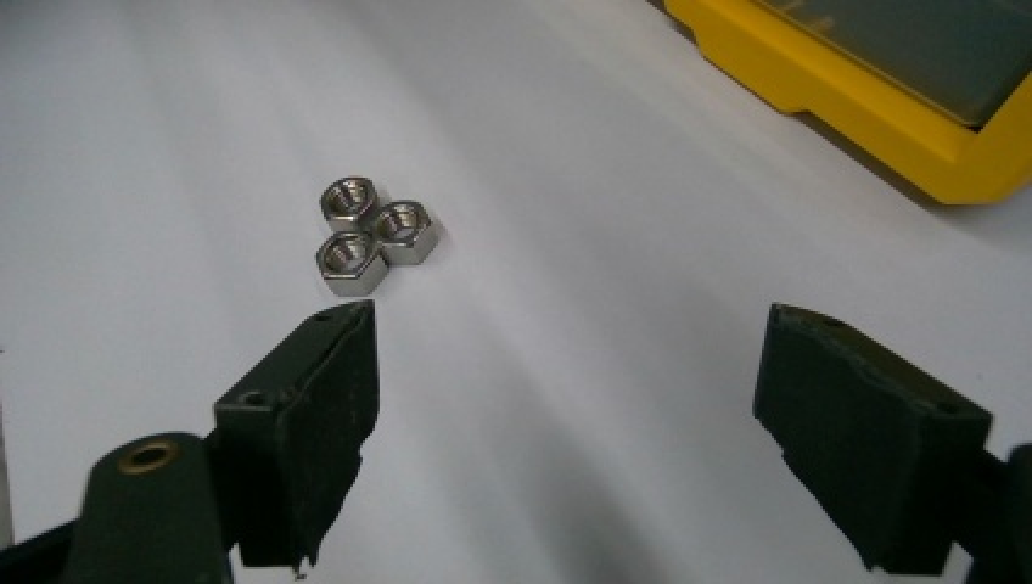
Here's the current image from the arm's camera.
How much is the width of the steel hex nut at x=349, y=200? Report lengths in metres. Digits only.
0.020
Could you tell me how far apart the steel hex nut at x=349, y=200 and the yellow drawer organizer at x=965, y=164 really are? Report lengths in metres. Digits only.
0.208
